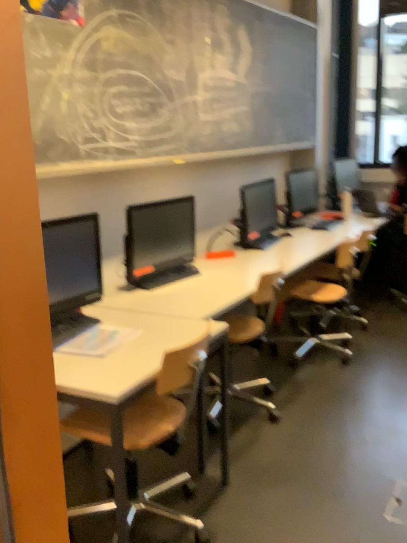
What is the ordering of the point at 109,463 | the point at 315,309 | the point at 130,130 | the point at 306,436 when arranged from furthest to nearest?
the point at 315,309
the point at 130,130
the point at 306,436
the point at 109,463

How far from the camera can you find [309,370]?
389cm

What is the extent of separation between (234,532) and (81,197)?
6.16 feet

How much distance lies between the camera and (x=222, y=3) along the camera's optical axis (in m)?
4.07

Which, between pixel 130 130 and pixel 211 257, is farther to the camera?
pixel 211 257

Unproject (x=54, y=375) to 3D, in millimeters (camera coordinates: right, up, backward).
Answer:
(-485, -342, -2013)

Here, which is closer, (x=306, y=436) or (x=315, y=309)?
(x=306, y=436)

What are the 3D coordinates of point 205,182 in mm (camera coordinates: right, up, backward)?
(12, 652, -4551)

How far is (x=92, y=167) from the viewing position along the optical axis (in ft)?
10.2

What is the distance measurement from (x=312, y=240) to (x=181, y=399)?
225 centimetres

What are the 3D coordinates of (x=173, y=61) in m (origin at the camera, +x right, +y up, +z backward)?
(-0.17, 1.22, -3.60)

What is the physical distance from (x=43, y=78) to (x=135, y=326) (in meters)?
1.17

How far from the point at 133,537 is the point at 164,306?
0.96 metres

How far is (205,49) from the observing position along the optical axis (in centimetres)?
393

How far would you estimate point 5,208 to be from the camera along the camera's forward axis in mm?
656

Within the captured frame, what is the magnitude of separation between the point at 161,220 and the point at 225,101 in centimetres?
129

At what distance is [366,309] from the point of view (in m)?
4.96

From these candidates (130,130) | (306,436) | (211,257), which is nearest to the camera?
(306,436)

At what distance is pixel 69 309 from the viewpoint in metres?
2.64

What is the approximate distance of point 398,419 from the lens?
3198 millimetres

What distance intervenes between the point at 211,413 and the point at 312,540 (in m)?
0.66

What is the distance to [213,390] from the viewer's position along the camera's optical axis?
8.84ft

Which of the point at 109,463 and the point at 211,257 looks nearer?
the point at 109,463
